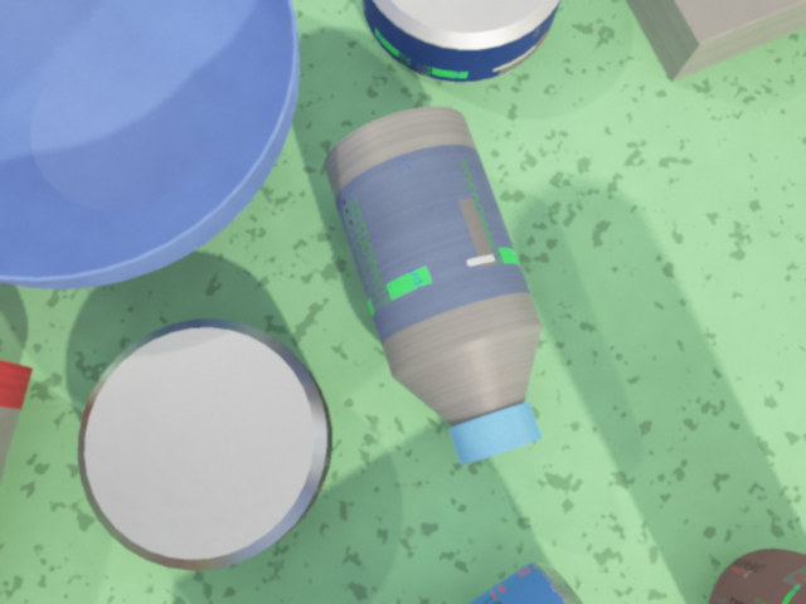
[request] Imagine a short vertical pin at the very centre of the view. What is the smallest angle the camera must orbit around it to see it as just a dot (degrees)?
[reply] ~12 deg
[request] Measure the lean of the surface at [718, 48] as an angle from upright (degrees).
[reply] ~0 deg
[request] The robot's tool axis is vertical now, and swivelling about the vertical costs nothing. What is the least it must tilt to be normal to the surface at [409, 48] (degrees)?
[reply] ~90 deg
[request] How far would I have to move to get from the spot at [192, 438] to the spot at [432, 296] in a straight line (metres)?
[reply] ~0.094 m
